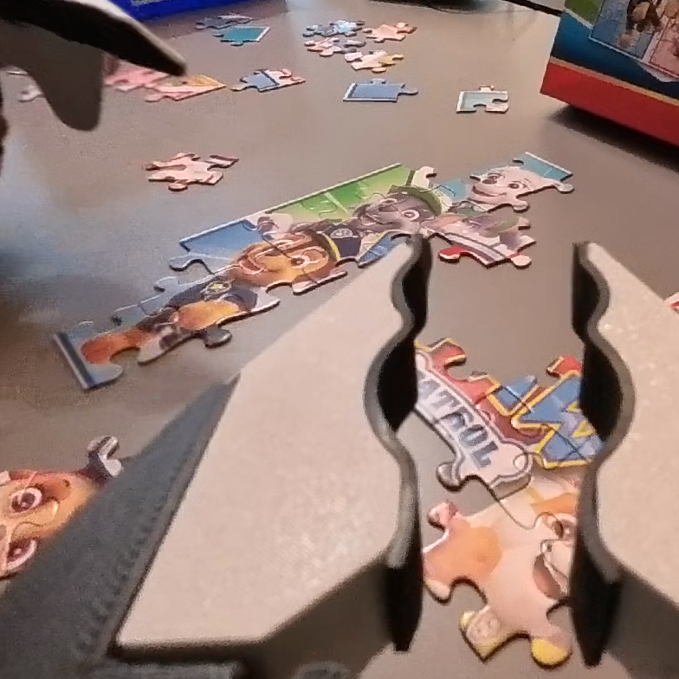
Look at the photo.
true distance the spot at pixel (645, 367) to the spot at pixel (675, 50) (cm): 34
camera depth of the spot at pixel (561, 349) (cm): 27
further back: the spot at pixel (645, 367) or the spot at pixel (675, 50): spot at pixel (675, 50)
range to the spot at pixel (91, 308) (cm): 33
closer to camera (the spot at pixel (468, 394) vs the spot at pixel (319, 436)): spot at pixel (319, 436)
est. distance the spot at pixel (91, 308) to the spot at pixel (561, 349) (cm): 20
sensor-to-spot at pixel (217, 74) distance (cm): 56
